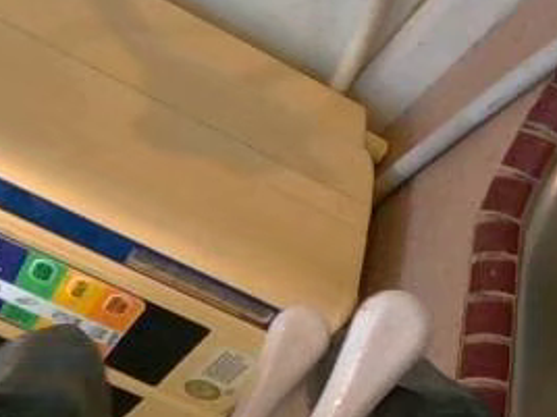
<question>i need the depth for pixel (x=161, y=388)
Report lengths in centimetres. Format: JSON</question>
<answer>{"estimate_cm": 42.5}</answer>
<question>Camera-to-pixel (x=98, y=86) range in centimetres? Format: JSON</question>
<answer>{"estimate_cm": 36.0}</answer>
<question>hey which is further back, pixel (x=404, y=353) or pixel (x=267, y=314)
Format: JSON</question>
<answer>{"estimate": "pixel (x=267, y=314)"}</answer>
<question>the camera and pixel (x=165, y=393) less than 70 centimetres apart? Format: JSON</question>
<answer>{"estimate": true}</answer>
